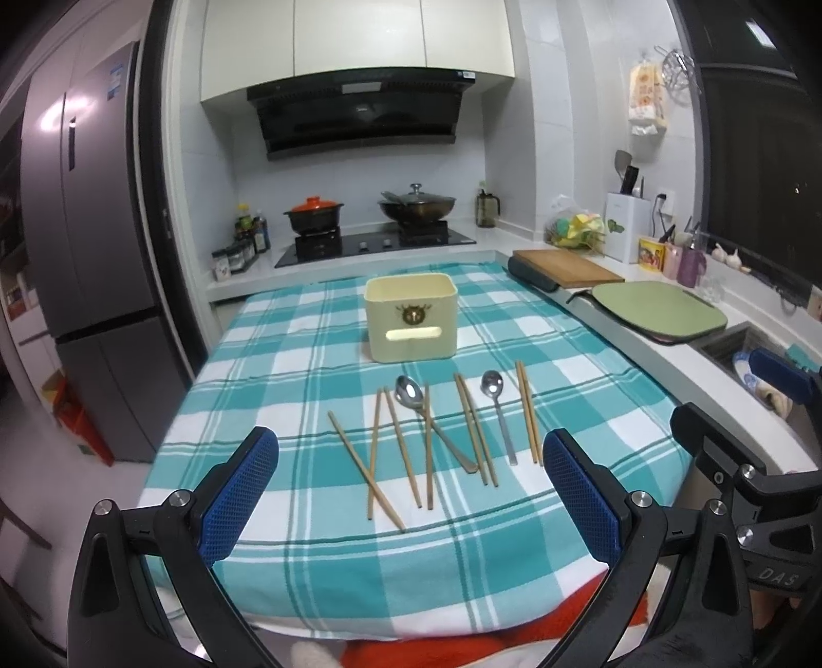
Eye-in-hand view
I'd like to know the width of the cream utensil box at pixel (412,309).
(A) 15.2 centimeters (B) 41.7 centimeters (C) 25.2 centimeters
A
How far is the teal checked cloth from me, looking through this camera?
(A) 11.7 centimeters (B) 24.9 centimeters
B
